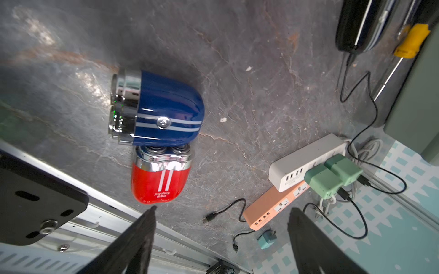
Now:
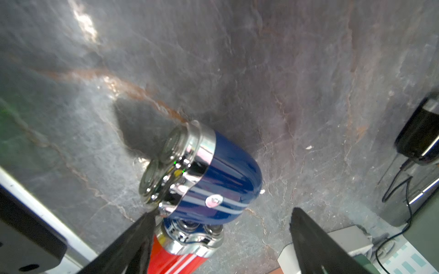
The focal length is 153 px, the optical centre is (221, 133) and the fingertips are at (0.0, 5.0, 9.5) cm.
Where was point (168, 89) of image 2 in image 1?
[98, 48]
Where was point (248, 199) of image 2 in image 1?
[197, 118]
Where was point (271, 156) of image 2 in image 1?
[217, 85]
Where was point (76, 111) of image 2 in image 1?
[38, 86]
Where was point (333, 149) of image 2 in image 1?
[274, 64]
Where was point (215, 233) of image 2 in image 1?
[184, 152]
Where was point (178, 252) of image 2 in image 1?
[157, 170]
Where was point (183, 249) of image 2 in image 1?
[160, 167]
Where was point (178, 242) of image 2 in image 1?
[154, 162]
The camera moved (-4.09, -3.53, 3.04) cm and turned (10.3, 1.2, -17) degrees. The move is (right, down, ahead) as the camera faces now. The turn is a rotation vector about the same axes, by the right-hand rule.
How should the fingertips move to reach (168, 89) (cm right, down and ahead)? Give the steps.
Same point in image 1: (98, 48)
Lens distortion: small
Corrected for the turn = (98, 48) rotated by (-10.3, -1.2, 17) degrees = (129, 51)
Disparity in x = 129 - 168 = -39 px
Pixels from centre = 129 - 221 = -92 px
Depth = (focal length * move right - pixels from centre * move ahead) / disparity = (153 * (-4.09) - (-92) * 3.04) / (-39) = (-625.77 - (-279.68)) / (-39) = -346.09 / (-39) = 8.9 cm
Right of the camera: about -3.1 cm
Down from the camera: about -2.4 cm
Offset = (right, down, depth) - fingertips = (-3.1, -2.4, 8.9) - (0.0, 5.0, 9.5) = (-3.1, -7.4, -0.6) cm
Would the fingertips close on that exact spot? no
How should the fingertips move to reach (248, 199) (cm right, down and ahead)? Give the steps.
Same point in image 1: (197, 118)
Lens distortion: small, but non-square pixels can throw off triangulation
Depth: about 9.5 cm
Right of the camera: about 1.7 cm
Down from the camera: about 3.9 cm
Offset = (right, down, depth) - fingertips = (1.7, 3.9, 9.5) - (0.0, 5.0, 9.5) = (1.7, -1.1, 0.0) cm
Would the fingertips close on that exact spot? maybe
